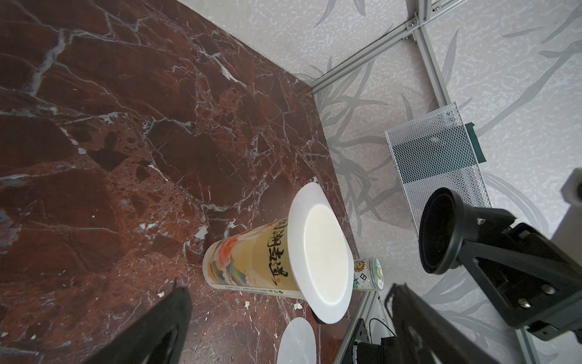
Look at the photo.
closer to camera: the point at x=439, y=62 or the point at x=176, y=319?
The point at x=176, y=319.
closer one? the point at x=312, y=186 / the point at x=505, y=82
The point at x=312, y=186.
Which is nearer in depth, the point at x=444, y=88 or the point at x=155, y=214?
The point at x=155, y=214.
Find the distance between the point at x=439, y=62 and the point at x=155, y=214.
82.2 centimeters.
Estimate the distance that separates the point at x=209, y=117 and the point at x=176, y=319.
31.3 centimeters.
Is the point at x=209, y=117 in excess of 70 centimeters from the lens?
Nope.
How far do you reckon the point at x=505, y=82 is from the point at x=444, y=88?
13.8 centimeters.
